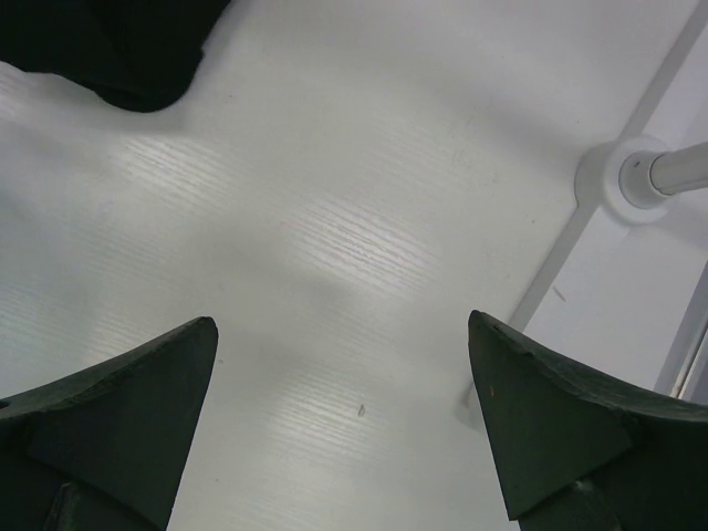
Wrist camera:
<question>Distance from the surface at [44, 178] to the surface at [614, 112] (centimeters)? A rough figure will do. Just the number.</question>
<answer>36</answer>
<question>Distance from the surface at [437, 240] to the surface at [586, 218] (centimeters)? A rough figure will do. Just the number.</question>
<answer>10</answer>
<question>Distance from the surface at [569, 94] to the surface at [79, 110] (centimeters)? A rough figure will do. Just the number.</question>
<answer>30</answer>
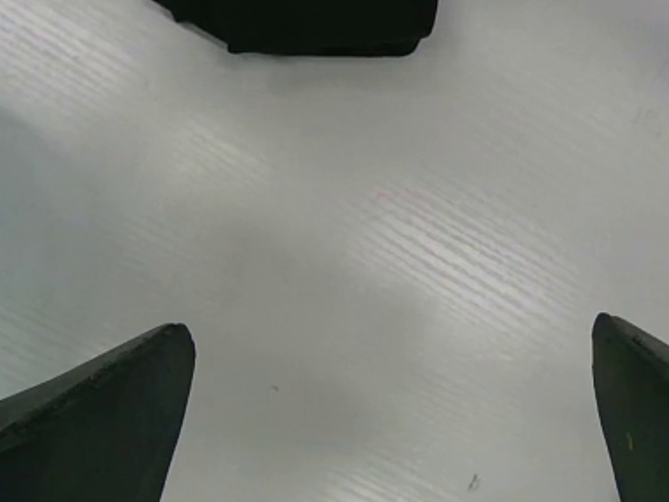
<question>Distance from the surface at [576, 41] to the surface at [81, 357] (centimeters)? A rough figure will do. Just the number.</question>
<answer>24</answer>
<question>Distance from the surface at [590, 86] to the surface at [532, 322] (centimeters)? A rough figure will do. Just the number.</question>
<answer>10</answer>
<question>Distance from the surface at [18, 179] to the surface at [144, 432] (centimeters)? A rough figure will do. Just the number.</question>
<answer>19</answer>
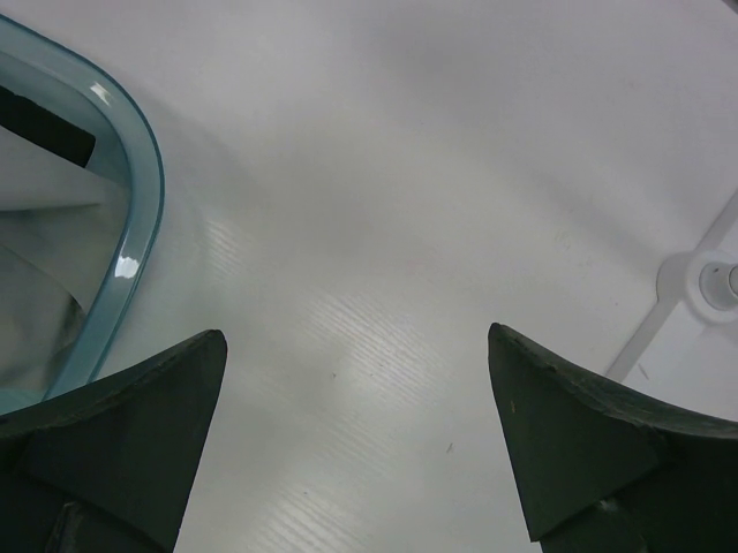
<question>Distance from the surface at [616, 434] to the surface at [173, 128] (centimeters)? A rough figure will do. Just the number.</question>
<answer>29</answer>
<question>Distance from the surface at [303, 356] to the surface at [721, 182] (centimeters)? A rough figure will do. Just the number.</question>
<answer>37</answer>
<question>Distance from the surface at [143, 74] to the surface at [337, 360] (centimeters)? A rough figure will do. Just the number.</question>
<answer>22</answer>
